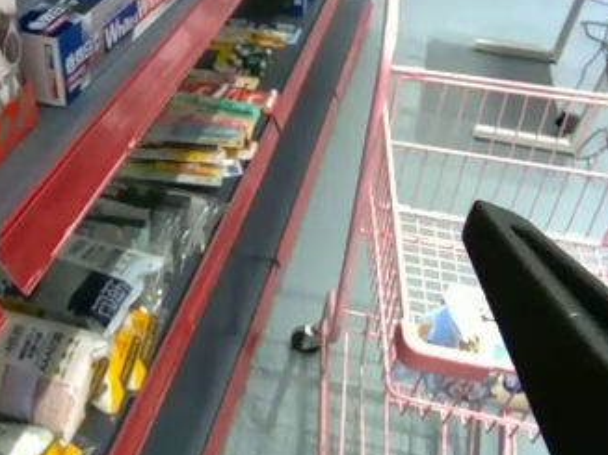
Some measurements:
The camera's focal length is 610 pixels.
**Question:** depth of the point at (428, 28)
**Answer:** I'd say 106.0 inches.

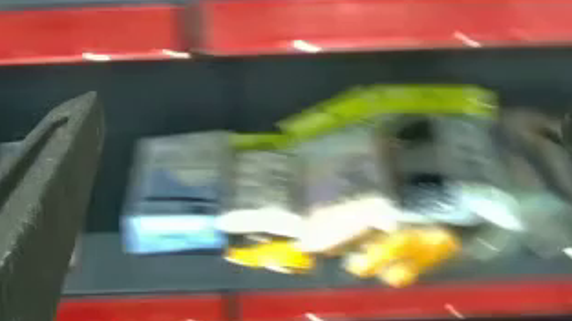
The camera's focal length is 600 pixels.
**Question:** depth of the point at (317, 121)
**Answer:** I'd say 33.9 inches.

